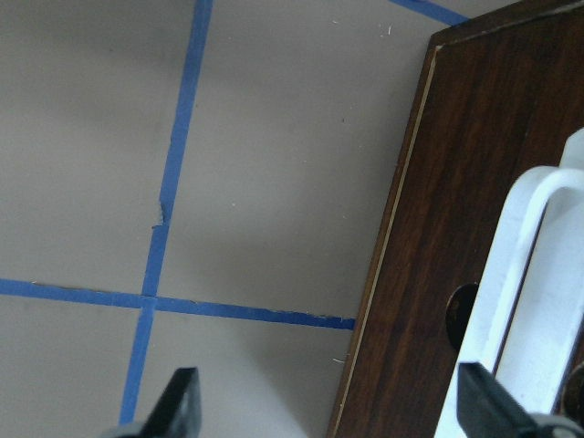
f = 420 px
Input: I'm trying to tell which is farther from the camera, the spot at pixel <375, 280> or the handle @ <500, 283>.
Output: The spot at pixel <375, 280>.
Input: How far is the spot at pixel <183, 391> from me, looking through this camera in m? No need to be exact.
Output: ~0.13 meters.
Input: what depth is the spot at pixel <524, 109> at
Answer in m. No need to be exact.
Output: ~0.21 meters.
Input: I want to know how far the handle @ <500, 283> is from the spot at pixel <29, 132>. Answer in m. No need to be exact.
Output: ~0.26 meters.
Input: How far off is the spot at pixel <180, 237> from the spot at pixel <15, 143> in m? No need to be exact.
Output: ~0.11 meters.
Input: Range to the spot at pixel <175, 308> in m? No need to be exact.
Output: ~0.30 meters.
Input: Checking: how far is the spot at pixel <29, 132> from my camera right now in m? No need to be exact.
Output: ~0.25 meters.
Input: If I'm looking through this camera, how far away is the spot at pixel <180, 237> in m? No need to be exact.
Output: ~0.29 meters.
